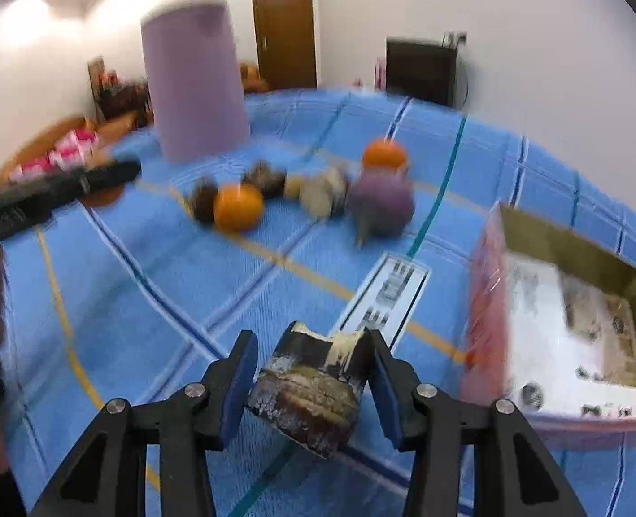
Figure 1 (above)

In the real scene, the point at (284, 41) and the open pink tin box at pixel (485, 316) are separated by 463.3 centimeters, point to point.
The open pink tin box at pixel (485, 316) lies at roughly 12.8 centimeters from the camera.
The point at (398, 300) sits 16.6 centimeters from the camera.
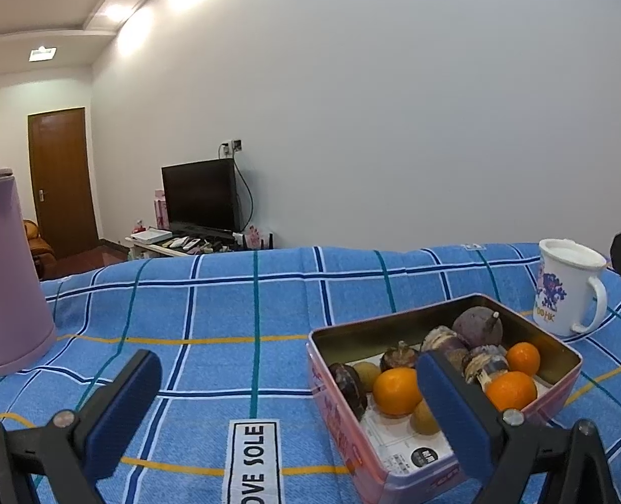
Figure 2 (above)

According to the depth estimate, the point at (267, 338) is 31.1 centimeters from the camera.
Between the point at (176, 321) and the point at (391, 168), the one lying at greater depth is the point at (391, 168).
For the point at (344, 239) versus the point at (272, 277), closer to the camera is the point at (272, 277).
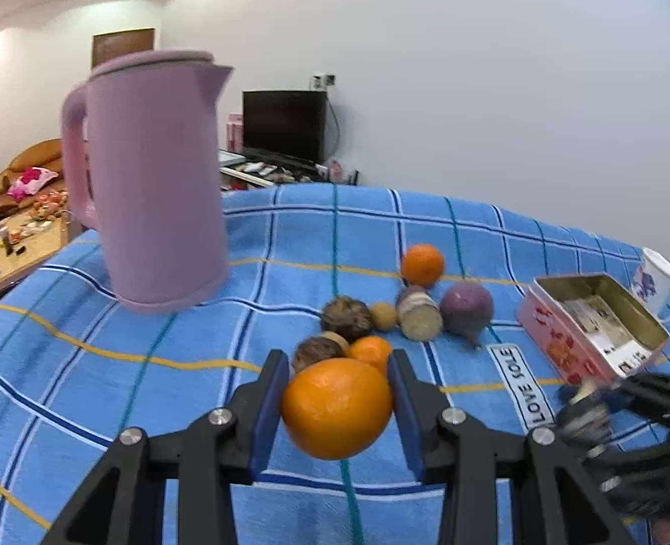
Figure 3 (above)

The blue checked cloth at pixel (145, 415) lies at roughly 16.1 centimeters from the camera.
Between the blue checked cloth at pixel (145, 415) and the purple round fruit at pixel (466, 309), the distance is 26.2 centimeters.
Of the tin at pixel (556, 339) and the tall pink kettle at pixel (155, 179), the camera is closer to the tall pink kettle.
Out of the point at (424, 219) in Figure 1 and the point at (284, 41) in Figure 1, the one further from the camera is the point at (284, 41) in Figure 1.
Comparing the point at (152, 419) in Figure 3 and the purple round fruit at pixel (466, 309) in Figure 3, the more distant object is the purple round fruit at pixel (466, 309) in Figure 3.
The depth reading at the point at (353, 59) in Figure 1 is 256.2 centimeters.
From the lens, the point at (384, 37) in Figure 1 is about 186.9 centimeters away.
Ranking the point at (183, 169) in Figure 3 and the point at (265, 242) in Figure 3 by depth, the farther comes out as the point at (265, 242) in Figure 3.
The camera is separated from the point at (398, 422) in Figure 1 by 6.5 centimeters.
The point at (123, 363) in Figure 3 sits 19.4 centimeters from the camera.
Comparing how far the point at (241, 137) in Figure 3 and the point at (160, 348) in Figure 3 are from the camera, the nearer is the point at (160, 348) in Figure 3.
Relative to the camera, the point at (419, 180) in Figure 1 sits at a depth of 26.8 centimeters.
